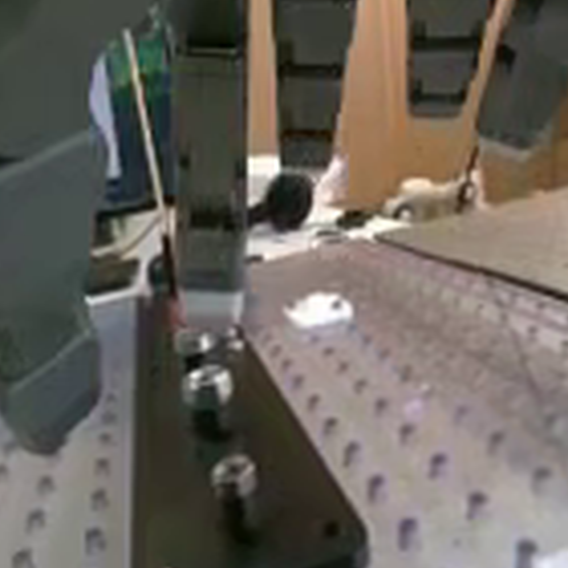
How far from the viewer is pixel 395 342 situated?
312mm

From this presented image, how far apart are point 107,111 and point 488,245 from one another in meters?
0.897

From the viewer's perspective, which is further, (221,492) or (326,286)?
(326,286)

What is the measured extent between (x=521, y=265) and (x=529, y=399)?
202 mm

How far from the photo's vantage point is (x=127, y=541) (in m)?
0.192

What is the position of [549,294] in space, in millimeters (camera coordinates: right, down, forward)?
(170, 5, 353)

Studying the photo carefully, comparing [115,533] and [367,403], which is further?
[367,403]

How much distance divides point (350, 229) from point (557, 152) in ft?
8.836

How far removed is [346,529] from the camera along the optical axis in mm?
163

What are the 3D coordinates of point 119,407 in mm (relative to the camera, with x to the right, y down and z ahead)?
(-90, 51, 302)

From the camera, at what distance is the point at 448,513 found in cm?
17.4

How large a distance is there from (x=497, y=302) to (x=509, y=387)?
0.363 ft

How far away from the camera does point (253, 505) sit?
6.95 inches

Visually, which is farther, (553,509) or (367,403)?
(367,403)

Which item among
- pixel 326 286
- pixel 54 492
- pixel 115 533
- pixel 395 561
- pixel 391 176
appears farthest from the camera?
pixel 391 176

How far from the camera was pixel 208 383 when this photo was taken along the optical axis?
233mm

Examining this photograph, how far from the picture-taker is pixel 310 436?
0.236 m

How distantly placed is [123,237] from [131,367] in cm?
109.7

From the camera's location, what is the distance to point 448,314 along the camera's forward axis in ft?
1.111

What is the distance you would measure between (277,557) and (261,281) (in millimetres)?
352

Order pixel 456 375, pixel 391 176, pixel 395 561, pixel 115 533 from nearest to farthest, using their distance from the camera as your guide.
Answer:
pixel 395 561 < pixel 115 533 < pixel 456 375 < pixel 391 176

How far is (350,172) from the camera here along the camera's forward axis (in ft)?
9.543

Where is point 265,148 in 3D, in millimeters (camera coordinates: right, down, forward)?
(-89, -499, 2760)
